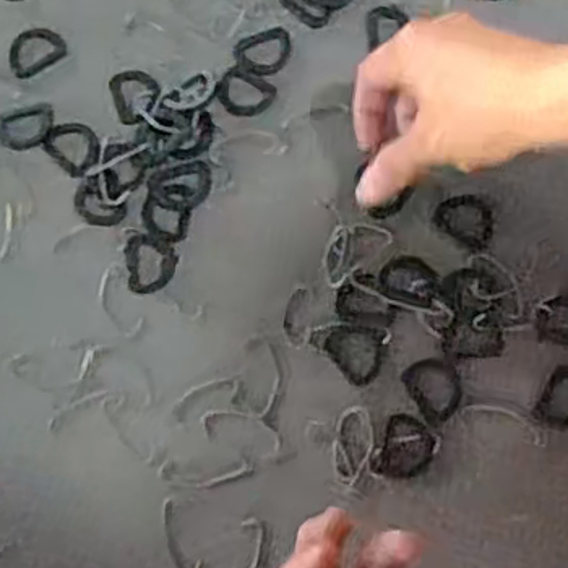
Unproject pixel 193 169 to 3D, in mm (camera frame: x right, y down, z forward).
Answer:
(-45, -57, 481)

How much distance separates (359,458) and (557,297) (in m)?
0.121

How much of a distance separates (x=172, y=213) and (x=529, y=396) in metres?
0.194

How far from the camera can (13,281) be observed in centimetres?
47.2

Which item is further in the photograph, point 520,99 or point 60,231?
point 60,231

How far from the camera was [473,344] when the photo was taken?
1.456 feet

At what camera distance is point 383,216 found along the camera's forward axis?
18.20 inches

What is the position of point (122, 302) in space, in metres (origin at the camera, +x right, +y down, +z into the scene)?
(-0.077, 0.009, 0.465)

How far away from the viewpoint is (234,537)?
1.406ft

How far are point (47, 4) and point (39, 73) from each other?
0.041 m

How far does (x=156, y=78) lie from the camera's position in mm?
497

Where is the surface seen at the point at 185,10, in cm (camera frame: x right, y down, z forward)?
(-5.2, -14.5, 50.9)

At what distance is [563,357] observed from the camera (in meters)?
0.439

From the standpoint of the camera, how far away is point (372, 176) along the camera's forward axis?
449 millimetres

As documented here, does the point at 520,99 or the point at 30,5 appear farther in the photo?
the point at 30,5

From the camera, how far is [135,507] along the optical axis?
0.439 m

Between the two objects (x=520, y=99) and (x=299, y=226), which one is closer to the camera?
(x=520, y=99)

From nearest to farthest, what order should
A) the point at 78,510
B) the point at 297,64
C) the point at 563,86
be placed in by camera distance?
the point at 563,86
the point at 78,510
the point at 297,64

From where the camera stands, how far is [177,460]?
1.451ft

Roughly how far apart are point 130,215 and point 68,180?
36mm

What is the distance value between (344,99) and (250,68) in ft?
0.171

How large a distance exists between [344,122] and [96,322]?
0.157 m

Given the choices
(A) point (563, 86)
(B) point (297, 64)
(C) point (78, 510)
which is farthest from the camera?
(B) point (297, 64)
